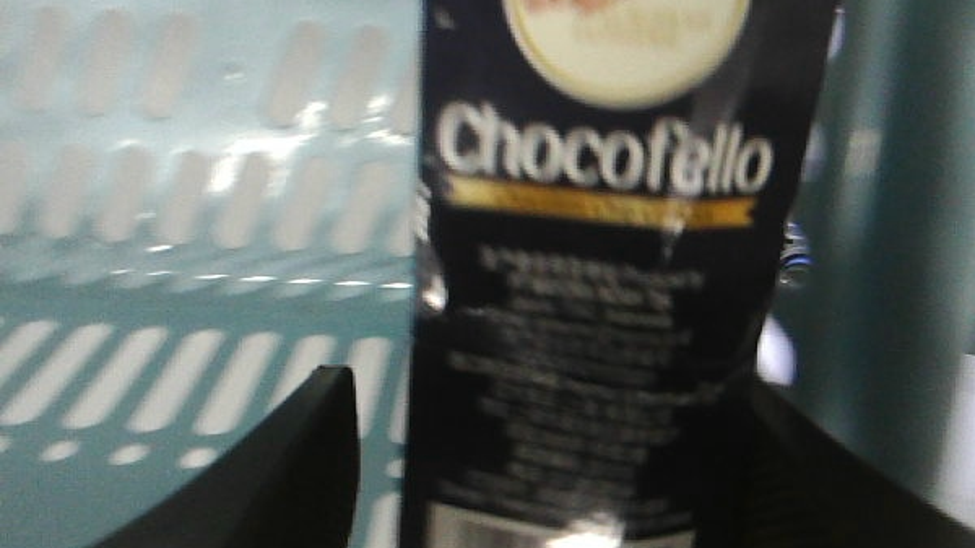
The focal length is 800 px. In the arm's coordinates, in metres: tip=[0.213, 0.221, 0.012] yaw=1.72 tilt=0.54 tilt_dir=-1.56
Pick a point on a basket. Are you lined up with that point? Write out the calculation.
Basket: pixel (207, 12)
Spot straight below the gripper: (524, 422)
Error right in the picture ≈ -0.134 m
Error up in the picture ≈ 0.052 m
Picture right, in the arm's axes = (cos(yaw), sin(yaw)) = (cos(1.72), sin(1.72)) = (-0.149, 0.989)
Picture up, in the arm's axes = (-sin(yaw), cos(yaw)) = (-0.989, -0.149)
Move = error right * picture right + error up * picture up = -0.134 * (-0.149, 0.989) + 0.052 * (-0.989, -0.149) = (-0.031, -0.140) m
New position = tip + move = (0.213, 0.221) + (-0.031, -0.140) = (0.182, 0.081) m
Distance to move = sqrt((-0.031)^2 + (-0.140)^2) = 0.143 m
Lined up (within 0.02 m)? 0.143 >= 0.02, so no
